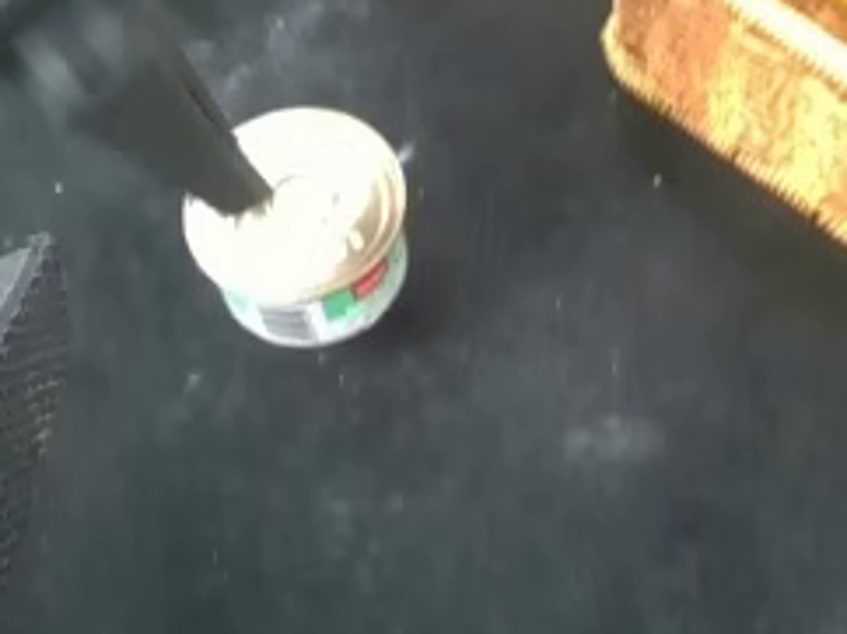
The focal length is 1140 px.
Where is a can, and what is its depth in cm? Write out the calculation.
Position in the image: (306, 260)
Endpoints: (289, 109), (300, 344)
Span in pixels = √((300 - 289)² + (344 - 109)²) = 235 px
True span ≈ 7.2 cm
Depth = focal length × true span / span in pixels = 1140 × 7.2 / 235 = 34.9 cm
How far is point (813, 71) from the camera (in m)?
0.305
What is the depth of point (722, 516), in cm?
31.5
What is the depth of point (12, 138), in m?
0.408
